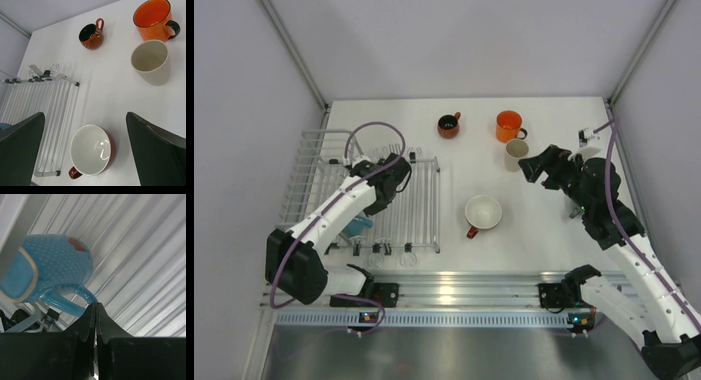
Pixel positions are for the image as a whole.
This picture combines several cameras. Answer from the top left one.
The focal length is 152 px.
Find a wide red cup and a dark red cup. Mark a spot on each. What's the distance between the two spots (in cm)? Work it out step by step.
Wide red cup: pixel (91, 150), depth ~ 40.8 cm
Dark red cup: pixel (91, 35), depth ~ 54.9 cm
Offset across the image ~ 36.2 cm
Depth offset = 54.9 - 40.8 = 14.1 cm
Total distance = sqrt(offset across the image**2 + depth offset**2) = sqrt(36.2**2 + 14.1**2) = 38.8 cm
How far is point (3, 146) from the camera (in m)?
0.077
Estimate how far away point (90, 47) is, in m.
0.541
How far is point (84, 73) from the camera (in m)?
0.545
